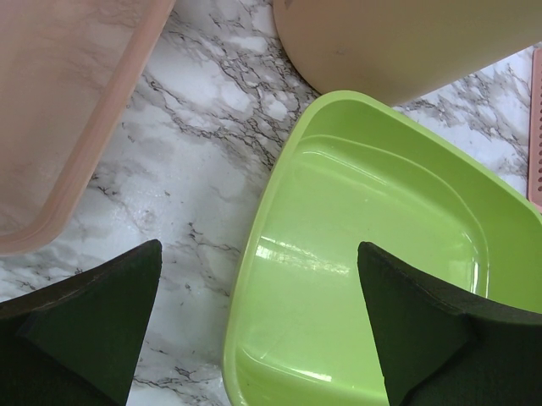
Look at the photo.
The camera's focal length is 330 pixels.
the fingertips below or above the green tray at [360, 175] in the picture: below
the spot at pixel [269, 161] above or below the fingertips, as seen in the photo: above
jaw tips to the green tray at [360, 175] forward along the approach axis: 18.5 cm
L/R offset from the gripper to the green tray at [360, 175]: 10.4 cm to the right
